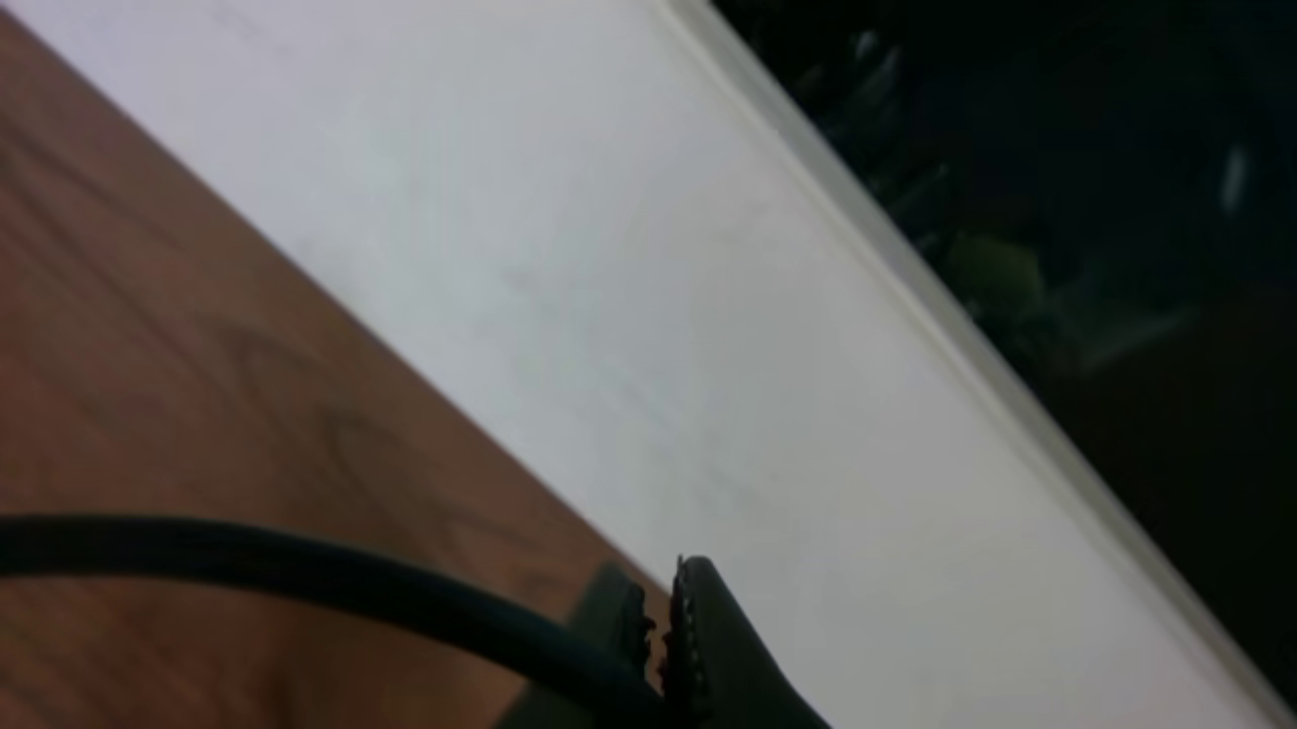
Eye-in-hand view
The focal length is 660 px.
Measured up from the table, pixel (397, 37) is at 8 inches.
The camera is 17 inches above the table.
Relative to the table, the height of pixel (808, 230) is 13 inches.
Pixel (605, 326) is 7 inches above the table.
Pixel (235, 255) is 0 inches above the table.
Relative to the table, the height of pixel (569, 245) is 8 inches.
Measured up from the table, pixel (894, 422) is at 11 inches.
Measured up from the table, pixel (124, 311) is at 0 inches.
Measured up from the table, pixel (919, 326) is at 14 inches.
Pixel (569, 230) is 8 inches above the table.
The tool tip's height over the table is 14 inches.
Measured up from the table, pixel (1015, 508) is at 13 inches.
